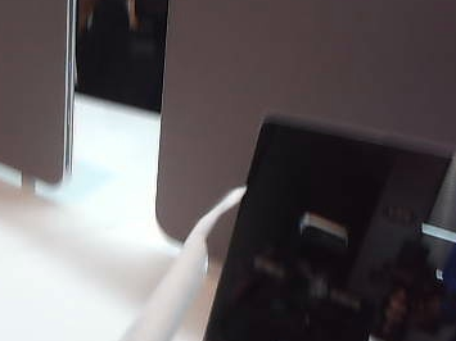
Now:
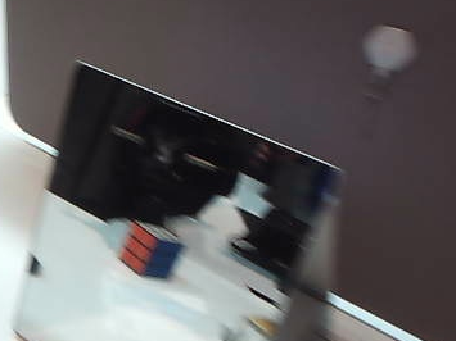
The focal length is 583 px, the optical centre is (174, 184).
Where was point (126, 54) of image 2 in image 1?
hidden
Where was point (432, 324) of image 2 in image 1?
out of view
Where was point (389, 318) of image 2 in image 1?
out of view
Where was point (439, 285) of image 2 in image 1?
out of view
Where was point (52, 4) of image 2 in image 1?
[213, 115]
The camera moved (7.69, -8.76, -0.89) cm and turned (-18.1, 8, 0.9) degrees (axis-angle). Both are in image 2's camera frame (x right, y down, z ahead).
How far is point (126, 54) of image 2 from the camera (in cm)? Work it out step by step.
In image 1: hidden, so can't triangulate
Depth ~ 56.2 cm
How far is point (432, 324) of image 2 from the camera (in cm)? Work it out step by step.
In image 1: out of view, so can't triangulate
Depth ~ 49.9 cm
